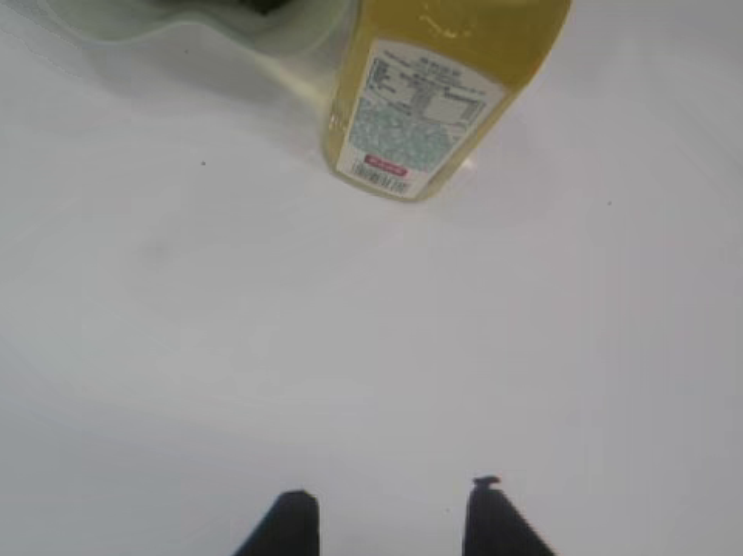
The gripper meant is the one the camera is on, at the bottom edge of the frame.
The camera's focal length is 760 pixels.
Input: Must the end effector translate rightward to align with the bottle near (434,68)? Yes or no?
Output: Yes
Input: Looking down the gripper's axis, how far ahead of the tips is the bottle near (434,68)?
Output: About 14.0 cm
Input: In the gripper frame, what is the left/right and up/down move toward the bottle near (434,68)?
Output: 1.3 cm right; 6.8 cm up
